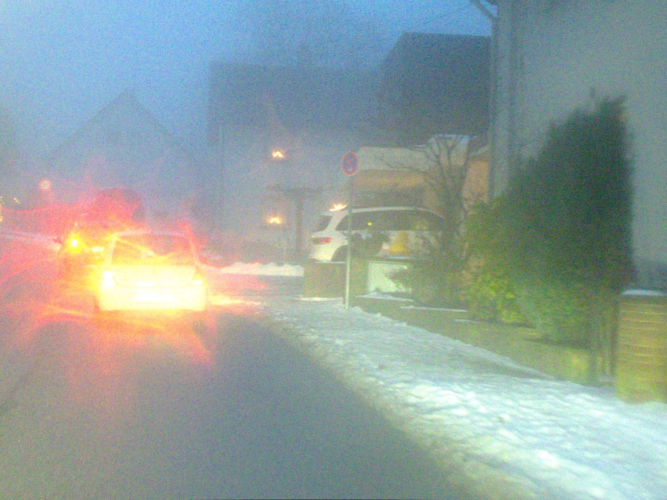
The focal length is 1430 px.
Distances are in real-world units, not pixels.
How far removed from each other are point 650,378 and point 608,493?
12.5 feet

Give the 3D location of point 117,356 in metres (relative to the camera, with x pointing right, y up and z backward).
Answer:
(-2.45, -1.20, -16.13)

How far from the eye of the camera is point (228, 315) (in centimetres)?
1981

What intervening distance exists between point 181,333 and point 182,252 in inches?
45.0

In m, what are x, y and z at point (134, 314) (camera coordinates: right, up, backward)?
(-2.74, -0.89, -19.69)

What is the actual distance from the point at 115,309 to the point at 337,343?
4.06 m

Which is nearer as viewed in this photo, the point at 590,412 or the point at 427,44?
the point at 590,412

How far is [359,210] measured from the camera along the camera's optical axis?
80.7 ft

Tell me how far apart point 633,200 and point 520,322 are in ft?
7.46

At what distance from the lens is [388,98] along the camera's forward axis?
72.2 ft

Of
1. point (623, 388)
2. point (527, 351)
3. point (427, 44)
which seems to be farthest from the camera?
point (427, 44)

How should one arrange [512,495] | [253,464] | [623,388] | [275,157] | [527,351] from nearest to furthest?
[512,495], [253,464], [623,388], [527,351], [275,157]

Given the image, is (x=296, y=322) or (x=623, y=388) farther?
(x=296, y=322)

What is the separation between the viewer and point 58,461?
9.24 m

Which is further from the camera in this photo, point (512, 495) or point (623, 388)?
point (623, 388)

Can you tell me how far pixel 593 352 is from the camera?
43.9ft

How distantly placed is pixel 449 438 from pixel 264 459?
4.86ft

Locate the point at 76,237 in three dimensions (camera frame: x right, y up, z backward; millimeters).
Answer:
(-5968, 281, -33065)

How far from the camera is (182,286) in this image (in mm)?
19818

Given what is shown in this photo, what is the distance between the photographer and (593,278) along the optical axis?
47.2 feet

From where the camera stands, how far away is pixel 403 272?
2526 centimetres

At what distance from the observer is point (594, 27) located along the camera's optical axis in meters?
20.2

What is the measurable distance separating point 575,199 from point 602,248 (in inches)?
23.7
